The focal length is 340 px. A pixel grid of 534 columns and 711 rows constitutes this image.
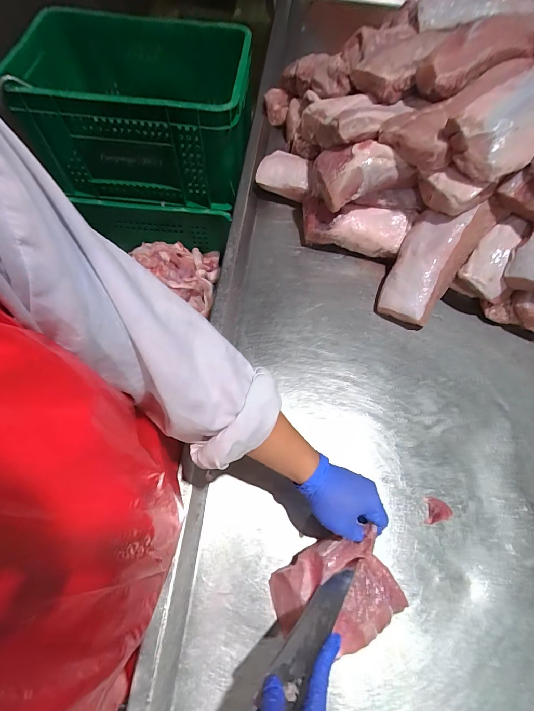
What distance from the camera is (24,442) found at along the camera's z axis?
0.607 feet

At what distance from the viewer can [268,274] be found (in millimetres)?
739

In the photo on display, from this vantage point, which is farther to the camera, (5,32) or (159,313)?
(5,32)

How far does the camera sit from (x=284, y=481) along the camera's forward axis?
1.752ft

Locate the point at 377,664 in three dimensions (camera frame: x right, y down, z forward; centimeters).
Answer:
(14.5, 40.6, 44.8)

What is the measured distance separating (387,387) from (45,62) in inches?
49.44

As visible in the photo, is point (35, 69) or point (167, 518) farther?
point (35, 69)

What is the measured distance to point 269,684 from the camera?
1.143ft

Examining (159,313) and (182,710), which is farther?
(182,710)

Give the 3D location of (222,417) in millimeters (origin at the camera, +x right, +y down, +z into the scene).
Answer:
(-48, 66, 364)

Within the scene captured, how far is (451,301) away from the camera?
2.394ft

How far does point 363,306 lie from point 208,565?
1.800 feet

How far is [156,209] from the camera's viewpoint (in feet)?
3.01

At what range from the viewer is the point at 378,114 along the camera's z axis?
25.72 inches

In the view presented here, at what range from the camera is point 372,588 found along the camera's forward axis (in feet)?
1.43

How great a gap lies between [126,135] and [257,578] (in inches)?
35.90

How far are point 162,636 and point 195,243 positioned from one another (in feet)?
2.94

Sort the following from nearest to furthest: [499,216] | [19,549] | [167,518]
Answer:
[19,549], [167,518], [499,216]

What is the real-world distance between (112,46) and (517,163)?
1.03 meters

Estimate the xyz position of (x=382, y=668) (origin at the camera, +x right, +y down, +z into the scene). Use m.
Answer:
(0.151, 0.410, 0.446)

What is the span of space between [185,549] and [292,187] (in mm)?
752

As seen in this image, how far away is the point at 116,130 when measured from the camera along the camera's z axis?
754 mm

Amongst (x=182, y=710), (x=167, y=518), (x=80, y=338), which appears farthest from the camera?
(x=182, y=710)
